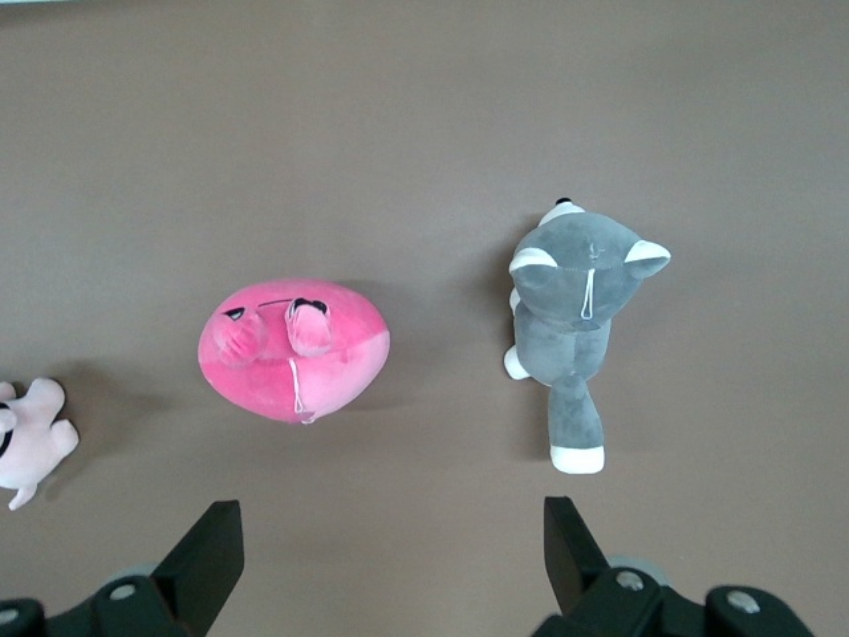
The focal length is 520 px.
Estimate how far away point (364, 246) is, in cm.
59.7
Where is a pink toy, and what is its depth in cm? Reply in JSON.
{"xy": [295, 351], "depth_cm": 44.2}
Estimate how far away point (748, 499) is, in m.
0.620
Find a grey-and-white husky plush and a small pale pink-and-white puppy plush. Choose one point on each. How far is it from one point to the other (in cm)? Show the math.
Grey-and-white husky plush: at (577, 299), depth ≈ 45.7 cm
Small pale pink-and-white puppy plush: at (27, 445), depth ≈ 55.1 cm
Difference across the image ≈ 58.9 cm
Depth difference = 55.1 - 45.7 = 9.4 cm
Total distance = sqrt(difference across the image^2 + depth difference^2) = sqrt(58.9^2 + 9.4^2) = 59.6 cm
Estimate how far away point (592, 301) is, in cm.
45.8
